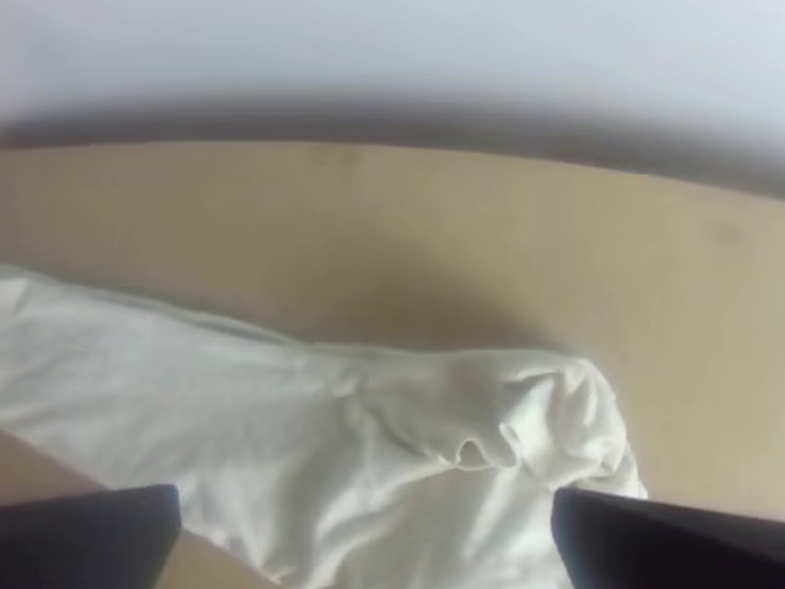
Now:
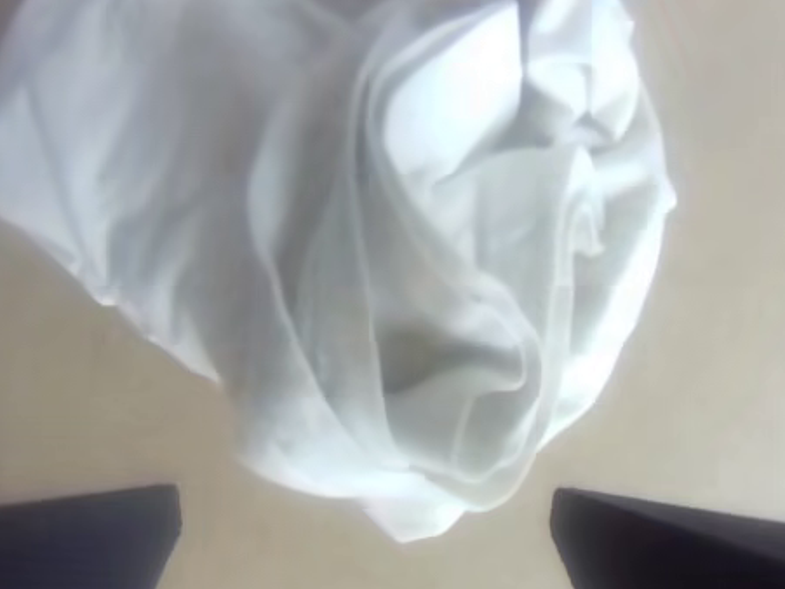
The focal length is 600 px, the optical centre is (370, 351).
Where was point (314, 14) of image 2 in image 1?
[467, 459]
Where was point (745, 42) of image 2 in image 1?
[698, 402]
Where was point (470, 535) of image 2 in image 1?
out of view
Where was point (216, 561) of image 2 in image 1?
out of view
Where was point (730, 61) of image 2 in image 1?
[688, 419]
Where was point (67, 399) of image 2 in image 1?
out of view
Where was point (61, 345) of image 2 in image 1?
out of view
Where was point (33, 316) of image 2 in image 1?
out of view
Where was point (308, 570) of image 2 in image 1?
out of view
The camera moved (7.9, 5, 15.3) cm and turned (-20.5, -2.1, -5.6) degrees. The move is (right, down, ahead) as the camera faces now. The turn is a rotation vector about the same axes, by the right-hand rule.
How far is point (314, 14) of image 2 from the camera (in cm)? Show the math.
Match in image 1: (467, 459)
Lens distortion: too large to triangulate
Estimated depth ≈ 15.7 cm
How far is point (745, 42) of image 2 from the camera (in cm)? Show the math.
Match in image 1: (698, 402)
Lens distortion: too large to triangulate
Estimated depth ≈ 17.2 cm
